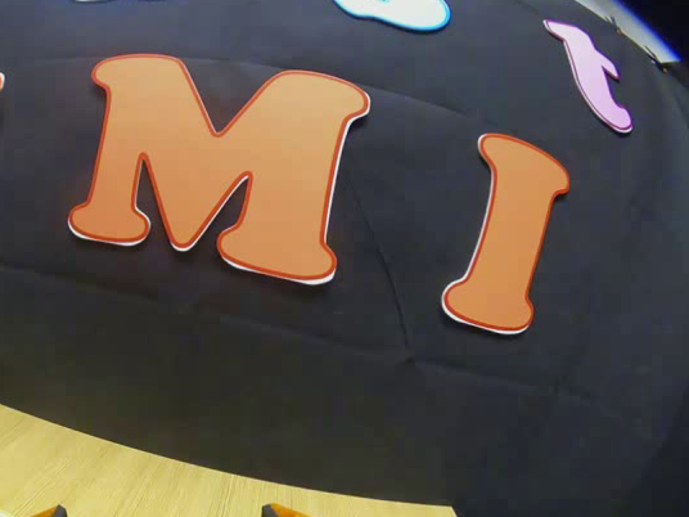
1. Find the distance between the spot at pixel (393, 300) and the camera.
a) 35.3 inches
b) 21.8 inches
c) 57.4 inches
b
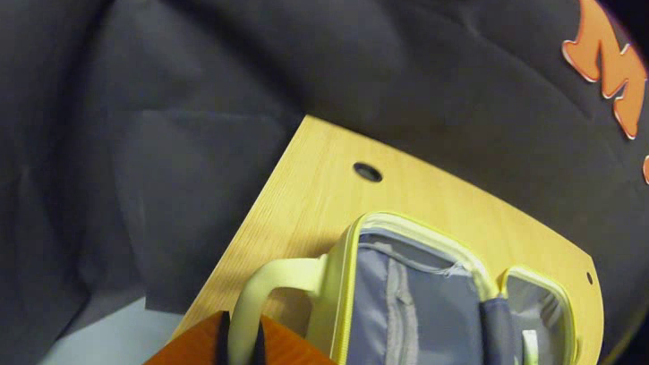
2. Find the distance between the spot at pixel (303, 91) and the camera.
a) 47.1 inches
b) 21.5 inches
b
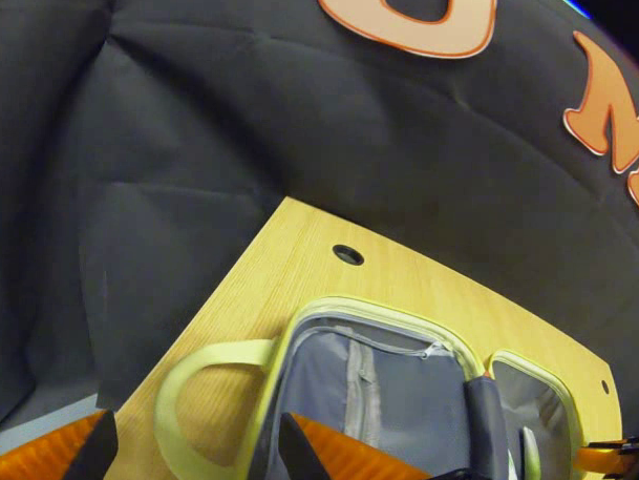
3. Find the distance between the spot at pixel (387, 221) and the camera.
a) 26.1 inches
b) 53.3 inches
a
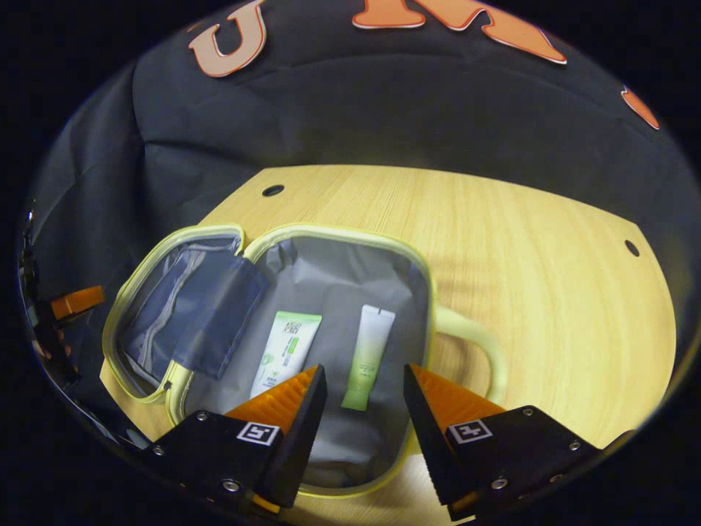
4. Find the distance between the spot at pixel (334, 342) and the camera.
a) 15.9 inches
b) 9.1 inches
b
